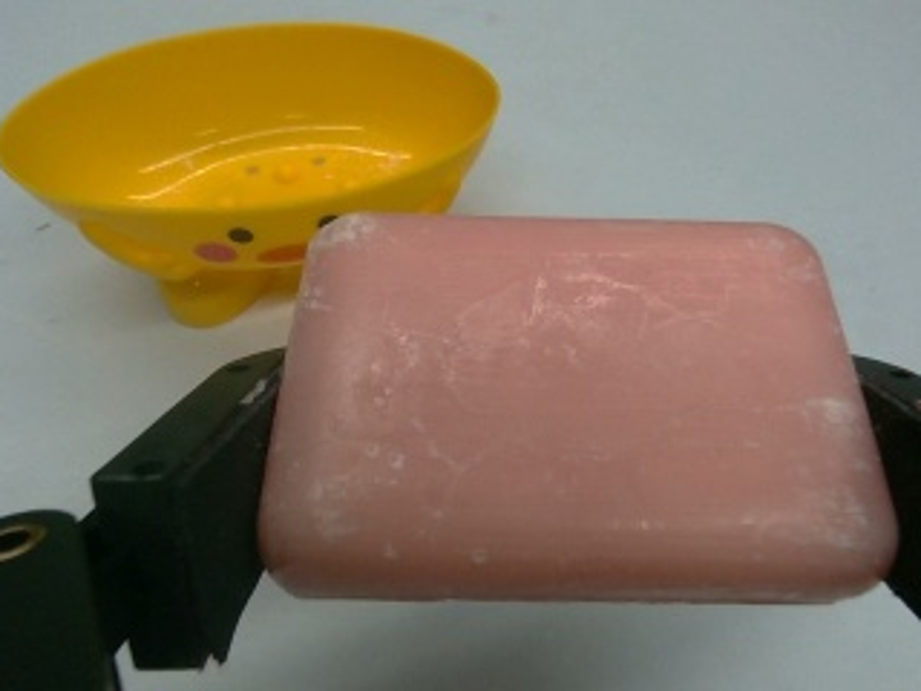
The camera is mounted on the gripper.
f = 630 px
Input: I'd like the distance from the camera to the pink soap bar. In centimetres, please.
Output: 7.2
Input: Can you estimate how wide the pink soap bar actually is in centimetres?
Output: 4.8
Input: how big is the pink soap bar lengthwise
In centimetres, please.
Output: 7.1
Input: Tell me the distance between the camera and the yellow bowl. In centimetres, please.
Output: 19.2
